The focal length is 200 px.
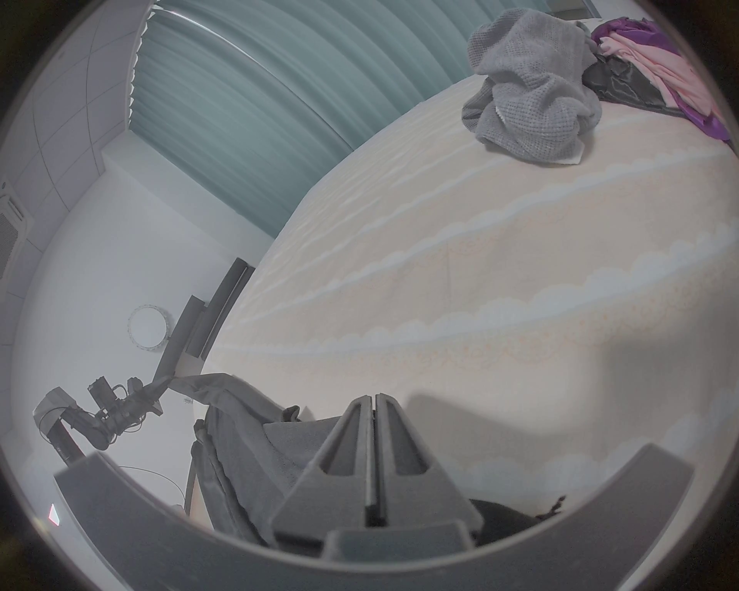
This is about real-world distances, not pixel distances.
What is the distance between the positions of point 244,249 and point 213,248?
14.74 inches

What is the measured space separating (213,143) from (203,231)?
0.947 m

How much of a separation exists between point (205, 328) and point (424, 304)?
7.787ft

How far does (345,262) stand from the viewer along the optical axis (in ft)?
0.790

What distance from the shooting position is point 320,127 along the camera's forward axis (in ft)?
3.783

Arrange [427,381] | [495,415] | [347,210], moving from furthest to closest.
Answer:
[347,210] → [427,381] → [495,415]

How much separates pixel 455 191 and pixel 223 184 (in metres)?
2.521

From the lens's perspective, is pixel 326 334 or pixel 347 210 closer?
pixel 326 334

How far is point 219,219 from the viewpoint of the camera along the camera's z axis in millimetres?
1900

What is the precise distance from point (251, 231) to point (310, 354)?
258.7 centimetres

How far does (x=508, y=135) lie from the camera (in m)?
0.118

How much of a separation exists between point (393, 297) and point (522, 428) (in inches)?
4.61

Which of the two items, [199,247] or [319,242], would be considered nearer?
[319,242]

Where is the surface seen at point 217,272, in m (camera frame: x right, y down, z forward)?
(-1.722, -0.252, 1.925)

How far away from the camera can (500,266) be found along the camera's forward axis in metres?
0.105

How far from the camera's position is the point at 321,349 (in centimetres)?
18.3

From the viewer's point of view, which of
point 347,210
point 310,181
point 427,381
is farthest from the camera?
point 310,181

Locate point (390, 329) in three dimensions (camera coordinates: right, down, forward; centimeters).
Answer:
(1.5, 2.4, 14.0)

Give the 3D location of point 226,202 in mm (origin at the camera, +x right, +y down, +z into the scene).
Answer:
(-1698, -1098, 1921)

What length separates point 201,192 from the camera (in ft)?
5.658

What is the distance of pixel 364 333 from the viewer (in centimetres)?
15.6

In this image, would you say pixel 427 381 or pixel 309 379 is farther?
pixel 309 379

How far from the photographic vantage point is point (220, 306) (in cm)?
185.2
